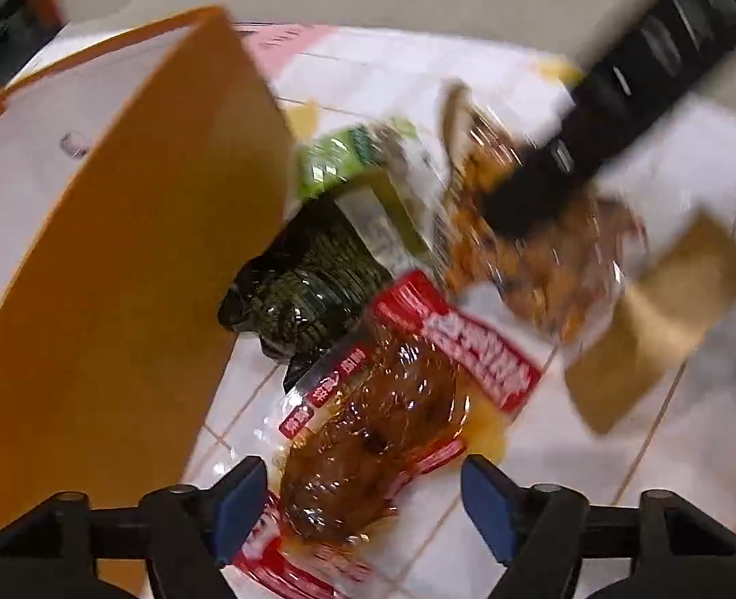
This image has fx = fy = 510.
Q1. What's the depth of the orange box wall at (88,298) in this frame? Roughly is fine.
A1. It's roughly 16 centimetres from the lens.

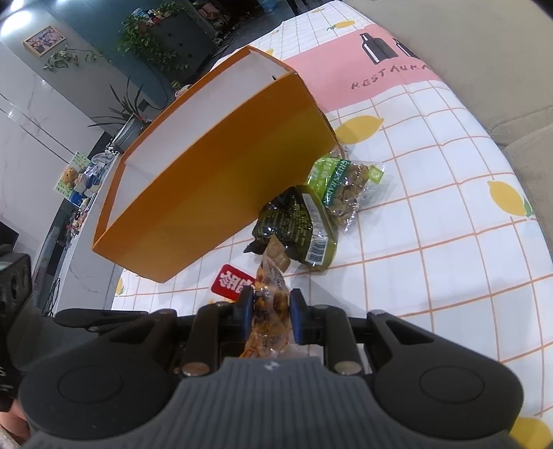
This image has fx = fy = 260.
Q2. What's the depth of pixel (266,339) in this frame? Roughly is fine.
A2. It's roughly 12 centimetres from the lens.

